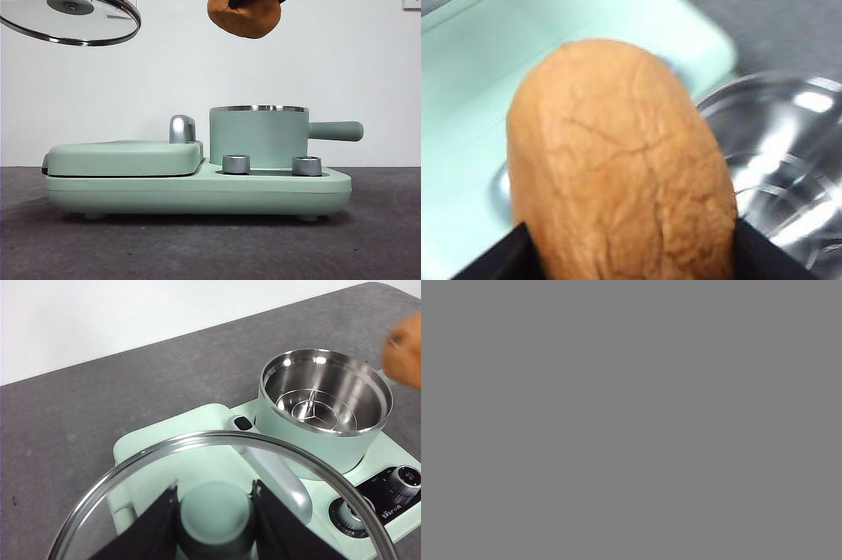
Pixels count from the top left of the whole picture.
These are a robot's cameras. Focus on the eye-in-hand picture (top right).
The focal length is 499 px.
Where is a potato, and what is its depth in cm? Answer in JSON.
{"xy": [622, 210], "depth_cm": 10.1}
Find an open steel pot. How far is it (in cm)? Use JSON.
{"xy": [832, 181], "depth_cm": 30.4}
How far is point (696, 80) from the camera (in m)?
0.351
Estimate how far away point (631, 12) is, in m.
0.372
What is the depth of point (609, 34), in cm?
36.2
